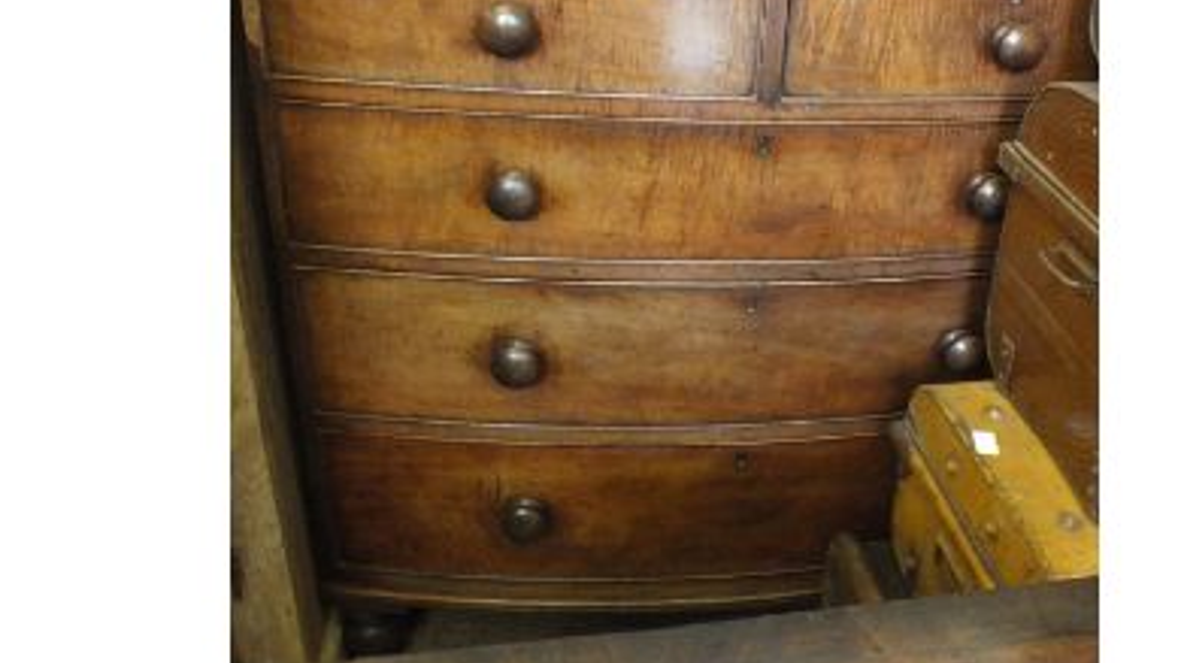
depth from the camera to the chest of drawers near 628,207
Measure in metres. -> 1.68
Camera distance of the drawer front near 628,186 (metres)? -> 1.67
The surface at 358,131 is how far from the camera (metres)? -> 1.63
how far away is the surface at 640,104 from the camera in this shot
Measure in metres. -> 1.61
